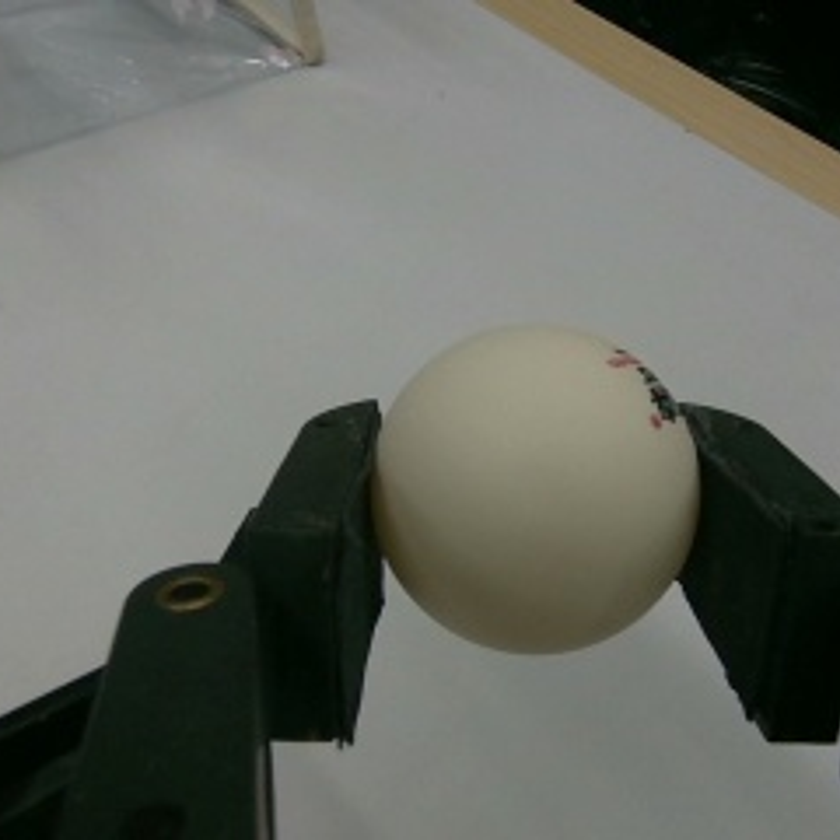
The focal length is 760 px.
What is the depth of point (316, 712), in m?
0.07
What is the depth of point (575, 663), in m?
0.19
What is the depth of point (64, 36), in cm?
35.0
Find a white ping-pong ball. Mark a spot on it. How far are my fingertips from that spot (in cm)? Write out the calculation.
Where the fingertips would meet: at (524, 463), depth ≈ 11.2 cm
White ping-pong ball: at (533, 470), depth ≈ 7.7 cm
Forward = object depth − fingertip depth = 7.7 − 11.2 = -3.5 cm
Right of the fingertips ≈ -0.2 cm
Down from the fingertips ≈ -0.1 cm
Straight-line distance = √(forward² + right² + down²) = √((-3.5)² + (-0.2)² + (-0.1)²) = 3.5 cm
